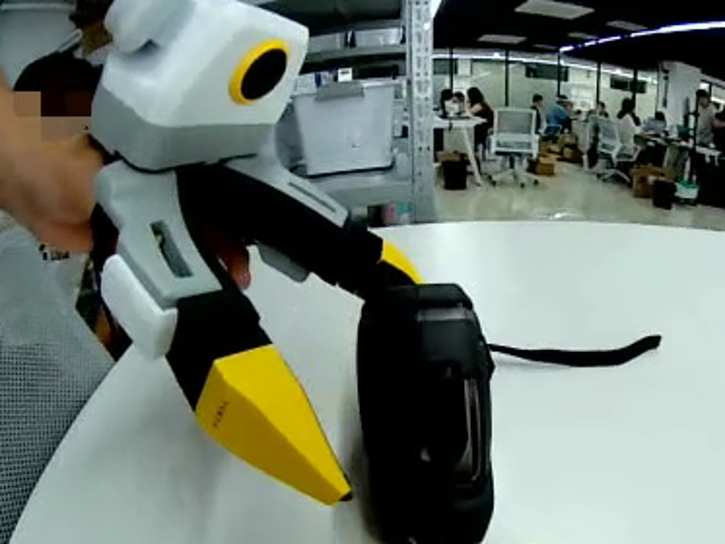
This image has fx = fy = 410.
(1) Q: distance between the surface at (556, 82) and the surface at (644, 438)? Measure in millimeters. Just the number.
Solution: 6534
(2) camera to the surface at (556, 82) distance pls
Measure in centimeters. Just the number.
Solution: 530.3
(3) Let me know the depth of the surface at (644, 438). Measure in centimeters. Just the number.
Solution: 16.0
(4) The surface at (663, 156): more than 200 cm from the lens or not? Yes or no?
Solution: yes
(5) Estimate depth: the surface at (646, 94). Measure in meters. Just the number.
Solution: 4.729
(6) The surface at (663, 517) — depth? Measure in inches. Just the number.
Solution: 4.6
